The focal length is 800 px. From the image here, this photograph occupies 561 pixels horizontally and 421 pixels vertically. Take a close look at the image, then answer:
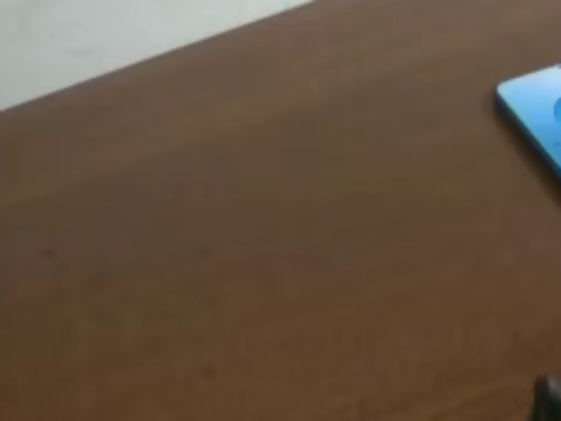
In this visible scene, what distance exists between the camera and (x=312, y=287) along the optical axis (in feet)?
1.210

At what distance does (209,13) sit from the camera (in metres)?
0.610

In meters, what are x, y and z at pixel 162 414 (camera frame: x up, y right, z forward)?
(-0.083, -0.049, 0.331)

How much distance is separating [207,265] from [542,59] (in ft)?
0.742

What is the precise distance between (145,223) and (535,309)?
208 mm

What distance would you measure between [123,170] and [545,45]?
0.261m

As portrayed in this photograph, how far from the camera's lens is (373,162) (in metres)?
0.433

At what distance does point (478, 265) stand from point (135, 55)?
358 millimetres

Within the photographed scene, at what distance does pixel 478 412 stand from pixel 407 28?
12.29 inches

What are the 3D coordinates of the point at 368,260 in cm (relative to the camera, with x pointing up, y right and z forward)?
(-2.2, 3.8, 37.3)

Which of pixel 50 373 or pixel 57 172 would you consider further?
pixel 57 172

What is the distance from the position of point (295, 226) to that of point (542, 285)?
121mm

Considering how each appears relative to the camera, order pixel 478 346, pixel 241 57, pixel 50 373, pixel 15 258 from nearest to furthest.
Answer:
pixel 478 346
pixel 50 373
pixel 15 258
pixel 241 57

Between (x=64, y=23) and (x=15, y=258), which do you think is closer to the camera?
(x=15, y=258)

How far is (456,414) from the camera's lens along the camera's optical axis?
300 mm

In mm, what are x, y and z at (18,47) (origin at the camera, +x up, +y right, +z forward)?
(127, -204, 592)

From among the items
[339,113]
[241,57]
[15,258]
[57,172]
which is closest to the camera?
[15,258]

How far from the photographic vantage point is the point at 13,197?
1.652ft

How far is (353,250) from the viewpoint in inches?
15.02

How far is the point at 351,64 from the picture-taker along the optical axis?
0.523m

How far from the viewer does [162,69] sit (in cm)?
59.9

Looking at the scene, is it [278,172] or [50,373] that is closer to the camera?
[50,373]

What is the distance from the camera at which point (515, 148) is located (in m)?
0.412
